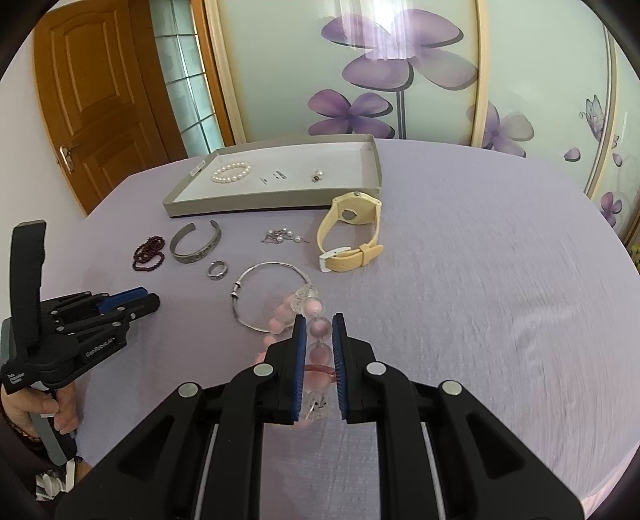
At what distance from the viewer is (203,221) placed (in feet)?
0.96

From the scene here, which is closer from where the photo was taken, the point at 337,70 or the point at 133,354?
the point at 133,354

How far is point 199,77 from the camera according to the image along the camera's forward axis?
70.17 inches

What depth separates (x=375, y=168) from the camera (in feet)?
1.05

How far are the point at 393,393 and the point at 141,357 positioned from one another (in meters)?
0.21

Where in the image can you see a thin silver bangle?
(264,296)

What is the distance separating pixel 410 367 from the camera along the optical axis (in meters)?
0.15

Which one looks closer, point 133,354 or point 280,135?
point 133,354

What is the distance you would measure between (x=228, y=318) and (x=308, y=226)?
12.5 centimetres

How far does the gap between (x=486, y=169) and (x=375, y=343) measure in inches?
14.08

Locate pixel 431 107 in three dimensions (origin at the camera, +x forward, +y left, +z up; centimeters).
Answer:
(61.2, -35.1, 48.1)

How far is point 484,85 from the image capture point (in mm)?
492

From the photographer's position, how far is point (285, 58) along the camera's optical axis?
558mm

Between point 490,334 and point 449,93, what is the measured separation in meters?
0.76

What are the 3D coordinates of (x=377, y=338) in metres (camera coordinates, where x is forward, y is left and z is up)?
(0.166, -0.041, -0.056)

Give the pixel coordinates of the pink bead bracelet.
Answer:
(318, 329)

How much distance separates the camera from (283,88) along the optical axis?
2.087ft

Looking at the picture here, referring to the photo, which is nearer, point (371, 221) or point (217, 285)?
point (217, 285)

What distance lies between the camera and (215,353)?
167 millimetres
